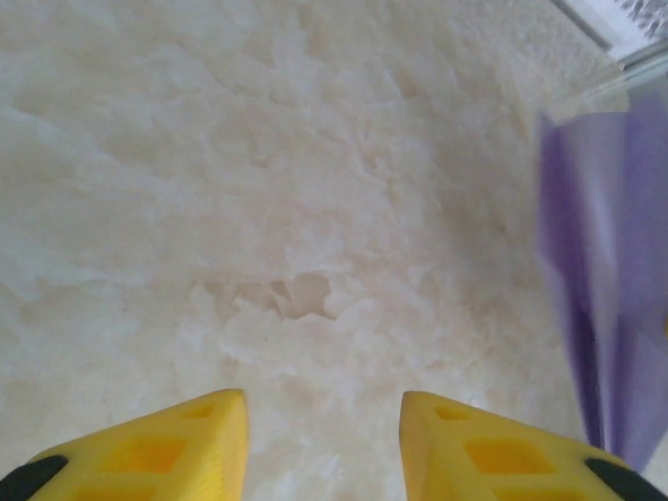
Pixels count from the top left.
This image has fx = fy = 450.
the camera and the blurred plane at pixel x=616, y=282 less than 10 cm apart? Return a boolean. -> False
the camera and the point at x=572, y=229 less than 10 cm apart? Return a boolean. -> False
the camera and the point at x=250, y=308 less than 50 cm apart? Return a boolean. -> True
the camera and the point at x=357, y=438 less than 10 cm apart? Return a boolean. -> False
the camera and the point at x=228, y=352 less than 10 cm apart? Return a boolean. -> False
